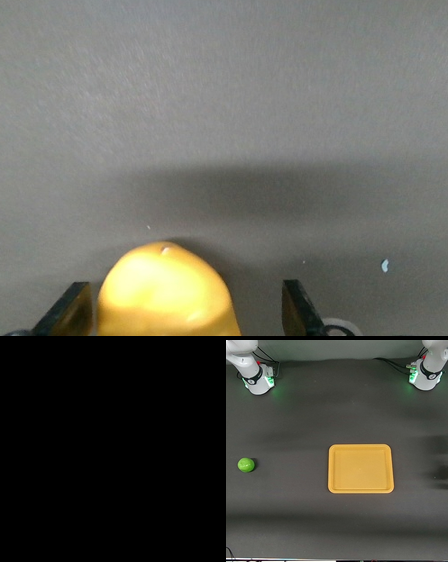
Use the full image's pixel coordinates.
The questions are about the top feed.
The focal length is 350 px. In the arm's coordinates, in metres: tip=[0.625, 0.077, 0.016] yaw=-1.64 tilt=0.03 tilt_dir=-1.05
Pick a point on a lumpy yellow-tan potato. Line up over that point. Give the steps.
Lumpy yellow-tan potato: pixel (167, 319)
Spot straight below the gripper: (188, 305)
Error right in the picture ≈ -0.007 m
Error up in the picture ≈ 0.006 m, after correcting for the viewing angle (in raw pixels, the point is below the landing spot)
Picture right, in the arm's axes = (cos(yaw), sin(yaw)) = (cos(-1.64), sin(-1.64)) = (-0.069, -0.998)
Picture up, in the arm's axes = (-sin(yaw), cos(yaw)) = (0.998, -0.069)
Move = error right · picture right + error up · picture up = -0.007 · (-0.069, -0.998) + 0.006 · (0.998, -0.069) = (0.006, 0.007) m
Target = tip + move = (0.625, 0.077) + (0.006, 0.007) = (0.631, 0.084) m
Distance to move = √(0.006² + 0.007²) = 0.009 m
Lined up before the move (within 0.02 m)? 0.009 < 0.02, so yes
